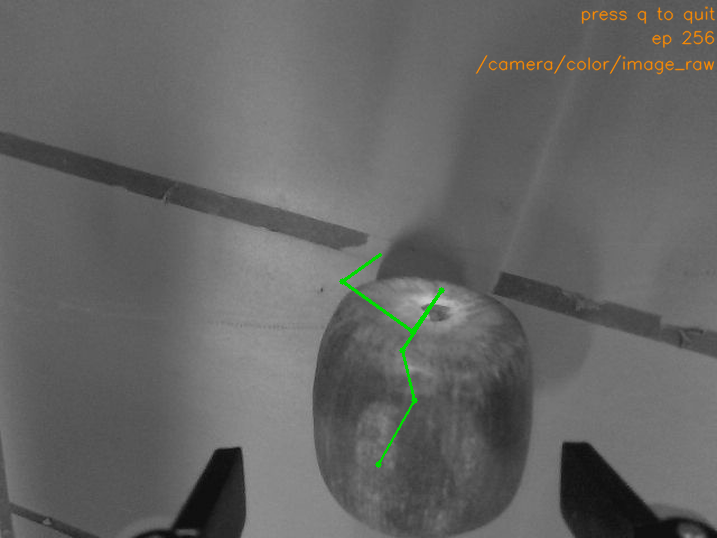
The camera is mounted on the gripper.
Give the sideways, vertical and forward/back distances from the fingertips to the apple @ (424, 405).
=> Should be 0.6 cm right, 2.2 cm up and 1.6 cm back.
